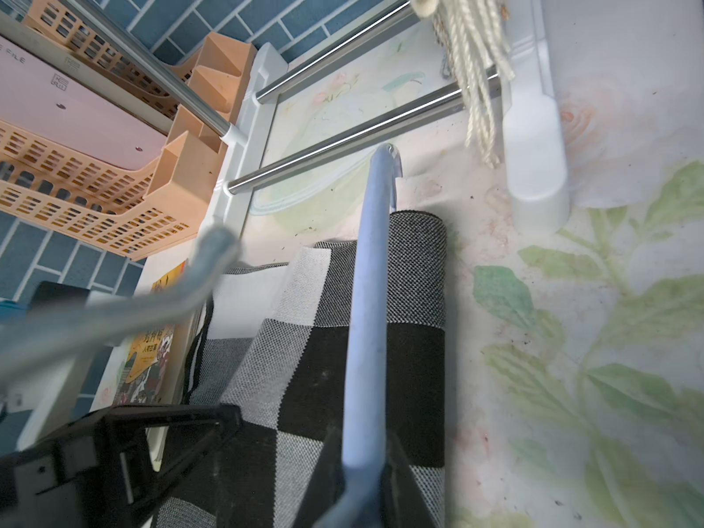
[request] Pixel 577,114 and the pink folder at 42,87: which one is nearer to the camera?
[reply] pixel 577,114
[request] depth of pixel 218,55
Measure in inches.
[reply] 21.1
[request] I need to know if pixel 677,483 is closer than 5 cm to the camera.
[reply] no
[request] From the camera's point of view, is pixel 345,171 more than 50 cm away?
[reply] no
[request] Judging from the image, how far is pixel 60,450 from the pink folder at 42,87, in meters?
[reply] 0.411
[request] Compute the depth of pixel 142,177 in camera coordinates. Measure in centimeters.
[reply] 50.1
